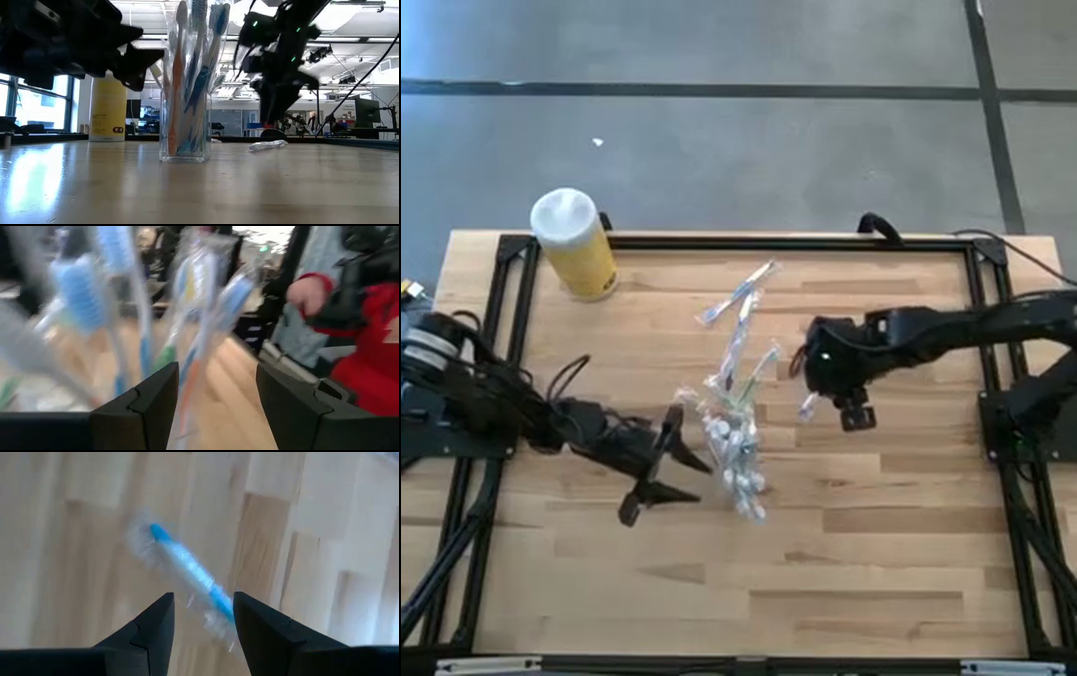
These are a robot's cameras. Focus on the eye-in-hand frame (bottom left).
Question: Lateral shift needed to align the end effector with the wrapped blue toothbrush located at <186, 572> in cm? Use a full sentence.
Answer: Compared with the fingertips, the wrapped blue toothbrush located at <186, 572> sits off to the side by 1.1 cm left.

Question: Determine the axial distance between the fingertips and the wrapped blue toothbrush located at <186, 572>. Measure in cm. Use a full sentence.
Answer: The remaining forward travel before the fingers are even with the wrapped blue toothbrush located at <186, 572> is 5.5 cm.

